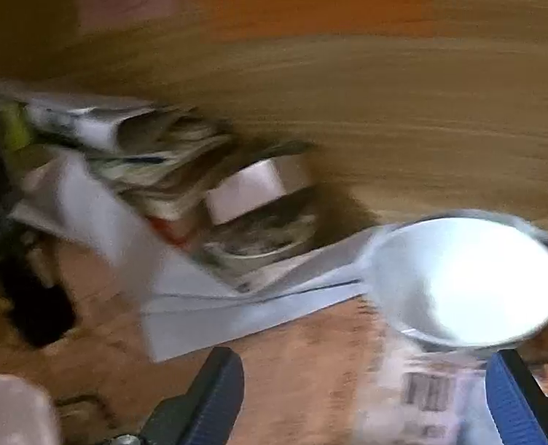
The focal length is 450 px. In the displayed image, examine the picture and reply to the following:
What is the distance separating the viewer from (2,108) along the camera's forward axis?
0.364m

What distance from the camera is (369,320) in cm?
33.9

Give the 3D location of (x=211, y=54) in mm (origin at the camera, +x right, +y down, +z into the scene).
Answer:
(-65, -163, 415)

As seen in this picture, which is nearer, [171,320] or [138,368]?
[138,368]

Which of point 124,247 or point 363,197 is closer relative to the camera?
point 124,247

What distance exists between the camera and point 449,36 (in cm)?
31.2

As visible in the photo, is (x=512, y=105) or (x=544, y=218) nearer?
(x=512, y=105)

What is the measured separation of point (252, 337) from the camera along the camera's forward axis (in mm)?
348

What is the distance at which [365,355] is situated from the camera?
12.23 inches

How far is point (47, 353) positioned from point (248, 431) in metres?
0.217

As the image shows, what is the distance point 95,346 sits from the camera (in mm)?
361

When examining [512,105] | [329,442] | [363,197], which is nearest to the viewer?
[329,442]

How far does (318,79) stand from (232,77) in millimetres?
88

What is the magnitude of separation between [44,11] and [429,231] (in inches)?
20.48

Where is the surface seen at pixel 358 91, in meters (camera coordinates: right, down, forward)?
(0.070, -0.114, 0.372)

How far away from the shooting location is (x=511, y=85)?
30.8 cm

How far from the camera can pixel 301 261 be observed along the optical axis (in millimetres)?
372

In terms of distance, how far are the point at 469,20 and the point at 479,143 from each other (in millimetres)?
107

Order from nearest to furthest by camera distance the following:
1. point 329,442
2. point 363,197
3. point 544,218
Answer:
point 329,442
point 544,218
point 363,197

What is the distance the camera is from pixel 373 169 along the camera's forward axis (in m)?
0.405

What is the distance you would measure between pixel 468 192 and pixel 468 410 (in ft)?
0.657

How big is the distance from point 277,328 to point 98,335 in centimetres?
16.0

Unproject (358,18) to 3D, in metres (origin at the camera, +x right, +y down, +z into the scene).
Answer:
(0.063, -0.169, 0.338)
